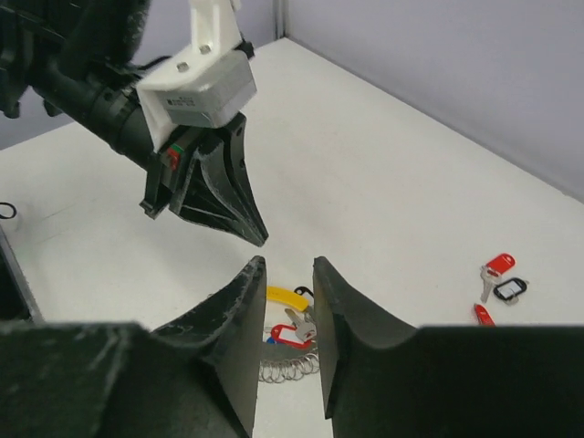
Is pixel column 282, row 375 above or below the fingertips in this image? Below
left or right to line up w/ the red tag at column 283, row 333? Left
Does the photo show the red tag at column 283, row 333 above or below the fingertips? Below
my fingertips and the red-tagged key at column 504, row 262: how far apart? 44.0 cm
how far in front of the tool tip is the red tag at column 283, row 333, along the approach 8.2 cm
